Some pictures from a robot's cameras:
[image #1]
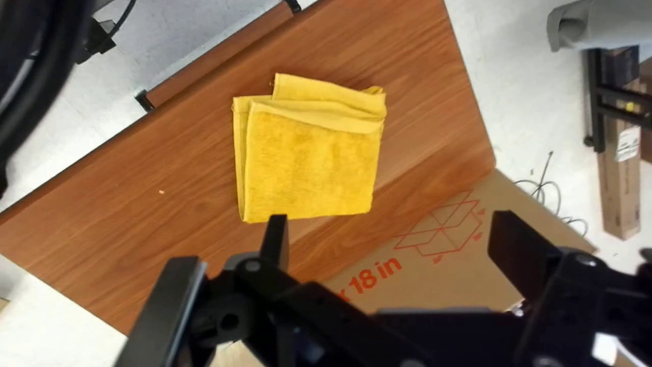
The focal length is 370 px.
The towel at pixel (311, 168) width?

0.182 m.

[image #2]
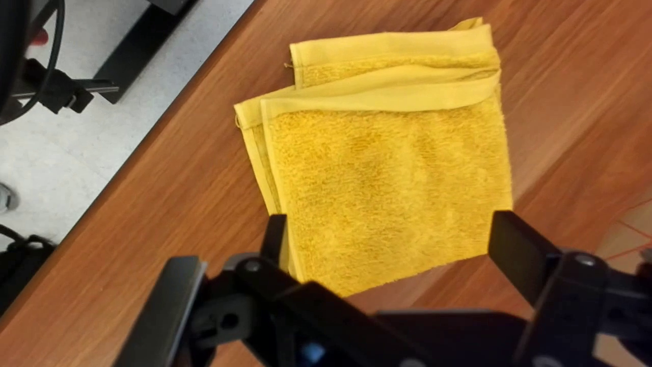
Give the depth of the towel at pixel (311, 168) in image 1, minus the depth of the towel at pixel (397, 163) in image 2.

0.205 m.

